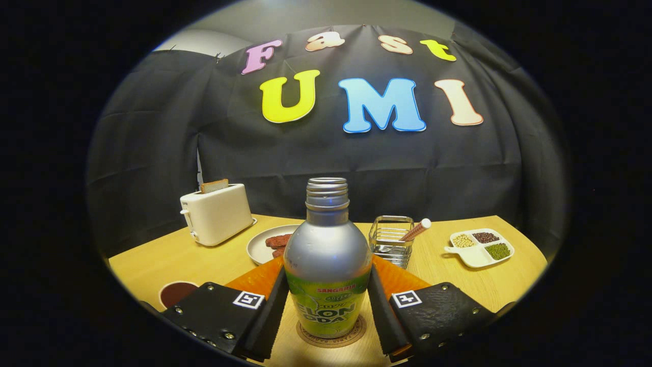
Query: How far into the scene is the point at (x=232, y=287), counting from the camera? Tell me briefly.
Result: Roughly 0.076 m.
Query: Of the white toaster and the point at (x=400, y=96), which lies nearer to the camera? Tell me briefly.
Result: Should be the white toaster.
Query: Which is farther from the spot the photo was taken from, the plate at pixel (x=261, y=246) or the point at (x=307, y=166)? Tell me briefly.
Result: The point at (x=307, y=166), it's more distant.
